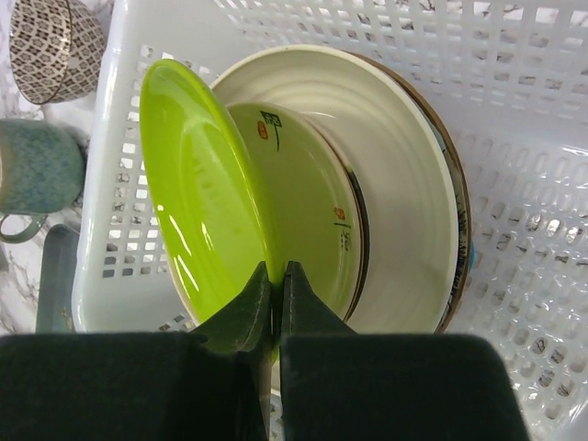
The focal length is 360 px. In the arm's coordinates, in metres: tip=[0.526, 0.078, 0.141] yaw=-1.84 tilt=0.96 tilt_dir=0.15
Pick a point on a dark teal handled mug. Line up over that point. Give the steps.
Dark teal handled mug: pixel (41, 163)
Going straight down, the gripper lands at: (319, 260)
Gap right in the picture: about -0.336 m
Gap up in the picture: about 0.079 m
Picture right, in the arm's axes = (cos(yaw), sin(yaw)) = (cos(-1.84), sin(-1.84)) = (-0.266, -0.964)
Picture up, in the arm's axes = (-sin(yaw), cos(yaw)) = (0.964, -0.266)
Move = gap right * picture right + gap up * picture up = -0.336 * (-0.266, -0.964) + 0.079 * (0.964, -0.266) = (0.166, 0.303) m
New position = tip + move = (0.526, 0.078) + (0.166, 0.303) = (0.692, 0.381) m
Length of the move = sqrt(0.166^2 + 0.303^2) = 0.345 m
Already lined up (within 0.02 m)? 0.345 >= 0.02, so no
